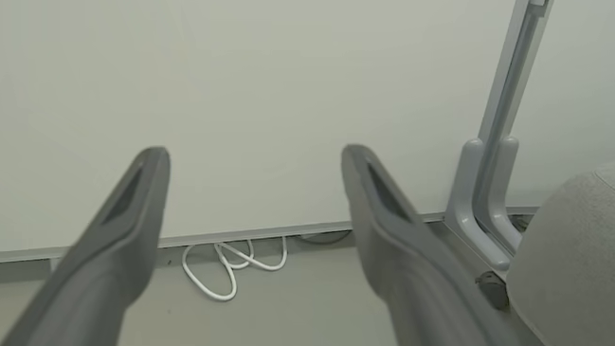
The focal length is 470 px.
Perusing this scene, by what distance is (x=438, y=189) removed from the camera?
924 millimetres

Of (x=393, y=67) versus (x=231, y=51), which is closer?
(x=231, y=51)

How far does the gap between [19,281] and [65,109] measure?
1.118 feet

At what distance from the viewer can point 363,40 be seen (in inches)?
28.12

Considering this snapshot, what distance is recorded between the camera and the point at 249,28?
650mm

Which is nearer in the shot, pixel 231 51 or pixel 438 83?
pixel 231 51

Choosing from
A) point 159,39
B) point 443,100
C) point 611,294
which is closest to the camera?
point 611,294

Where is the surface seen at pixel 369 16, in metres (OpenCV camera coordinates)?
(0.095, -0.239, 0.697)

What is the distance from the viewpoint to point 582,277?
579 millimetres

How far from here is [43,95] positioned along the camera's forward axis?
23.97 inches

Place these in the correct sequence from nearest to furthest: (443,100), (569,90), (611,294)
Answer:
(611,294), (443,100), (569,90)

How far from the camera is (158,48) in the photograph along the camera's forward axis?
0.62m

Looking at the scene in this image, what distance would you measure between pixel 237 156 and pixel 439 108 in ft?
1.19

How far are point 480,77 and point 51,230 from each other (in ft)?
2.51

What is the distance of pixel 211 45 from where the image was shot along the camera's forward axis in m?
0.65

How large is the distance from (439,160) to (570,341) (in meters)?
0.38

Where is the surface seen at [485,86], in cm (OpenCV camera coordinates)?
(31.5, -15.4, 83.2)

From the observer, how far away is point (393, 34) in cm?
72.5

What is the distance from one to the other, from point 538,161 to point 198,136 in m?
0.69

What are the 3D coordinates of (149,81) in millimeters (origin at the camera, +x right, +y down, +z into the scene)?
(-228, -131, 645)

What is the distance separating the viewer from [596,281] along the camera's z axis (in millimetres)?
559

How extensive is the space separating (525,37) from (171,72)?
60.0 centimetres

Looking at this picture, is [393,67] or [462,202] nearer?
[393,67]
